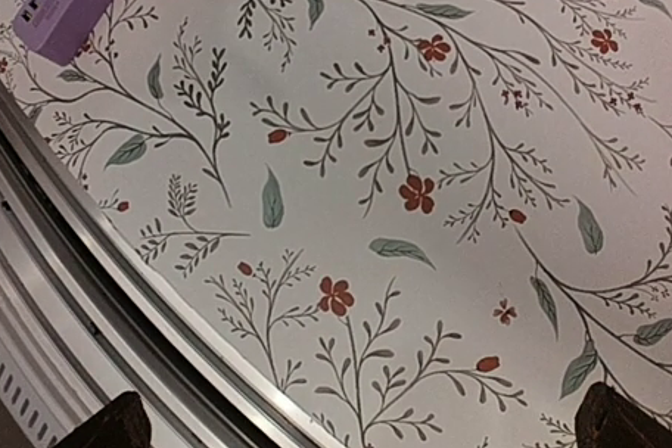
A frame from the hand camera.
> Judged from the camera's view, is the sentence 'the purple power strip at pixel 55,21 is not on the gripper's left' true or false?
false
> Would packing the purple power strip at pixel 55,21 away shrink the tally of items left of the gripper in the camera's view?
yes
